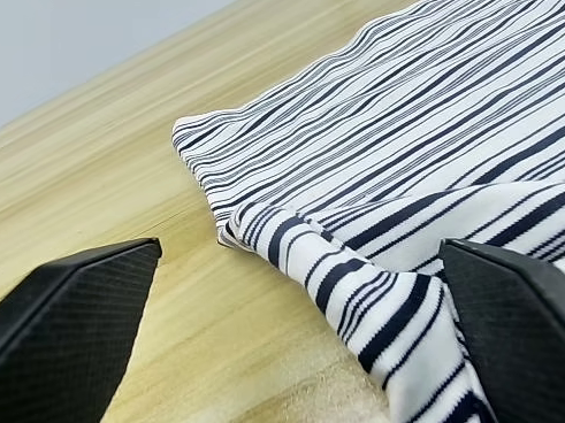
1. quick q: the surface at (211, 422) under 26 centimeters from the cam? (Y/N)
Y
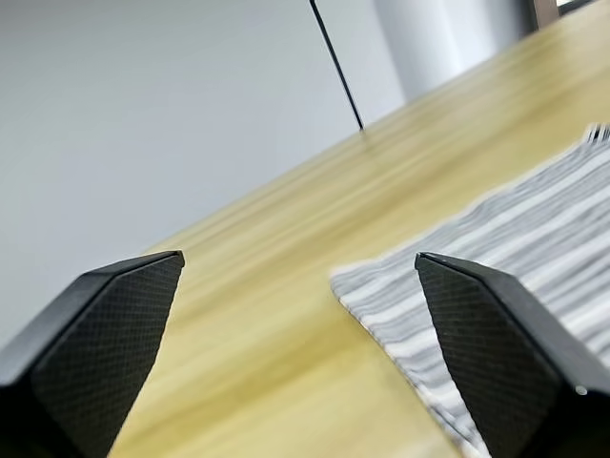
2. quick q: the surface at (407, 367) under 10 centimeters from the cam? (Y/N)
N
